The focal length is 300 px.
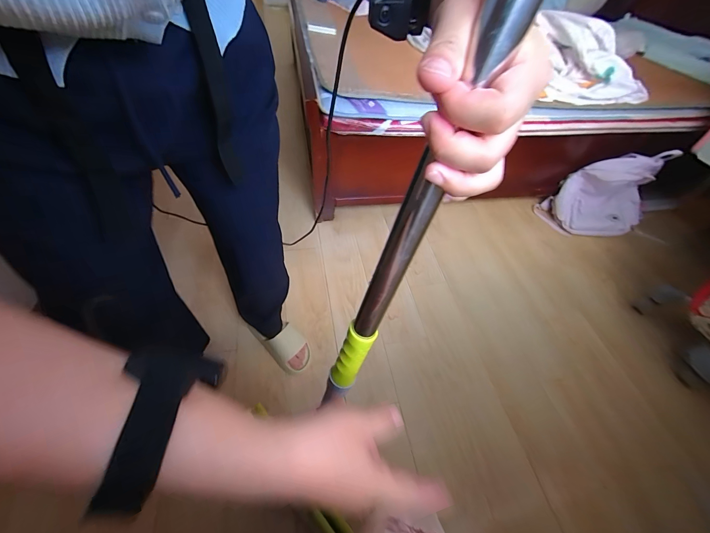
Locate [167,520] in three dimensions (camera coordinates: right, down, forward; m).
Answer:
(-0.407, 0.551, 0.651)

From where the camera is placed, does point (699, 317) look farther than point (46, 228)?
Yes

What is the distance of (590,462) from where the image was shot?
2.594 ft

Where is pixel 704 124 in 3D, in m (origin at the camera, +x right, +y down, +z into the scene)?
(1.222, -0.496, 1.052)

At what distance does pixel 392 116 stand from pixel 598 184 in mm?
981

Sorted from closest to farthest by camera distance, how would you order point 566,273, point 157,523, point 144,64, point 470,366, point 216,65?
point 144,64 → point 216,65 → point 157,523 → point 470,366 → point 566,273

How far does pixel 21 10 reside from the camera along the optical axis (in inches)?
6.47

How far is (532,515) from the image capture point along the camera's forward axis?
2.311ft

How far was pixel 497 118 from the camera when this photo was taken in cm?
14.3

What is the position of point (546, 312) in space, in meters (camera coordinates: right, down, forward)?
(0.688, 0.166, 1.078)

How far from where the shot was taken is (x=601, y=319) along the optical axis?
1.071 metres

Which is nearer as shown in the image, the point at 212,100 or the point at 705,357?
the point at 212,100

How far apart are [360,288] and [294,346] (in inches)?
12.47

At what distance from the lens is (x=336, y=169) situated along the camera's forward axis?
1068 mm

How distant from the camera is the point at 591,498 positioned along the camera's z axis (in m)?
0.732

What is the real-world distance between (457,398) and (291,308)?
56.4 cm

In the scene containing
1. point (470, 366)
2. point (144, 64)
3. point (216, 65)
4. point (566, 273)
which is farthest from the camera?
point (566, 273)

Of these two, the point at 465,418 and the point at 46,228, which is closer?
the point at 46,228

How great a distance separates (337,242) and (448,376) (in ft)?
2.086

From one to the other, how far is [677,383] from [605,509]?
541 millimetres

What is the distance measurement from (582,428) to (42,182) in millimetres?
1250

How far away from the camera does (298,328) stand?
93.0 centimetres

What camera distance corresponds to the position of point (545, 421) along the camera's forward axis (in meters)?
0.856
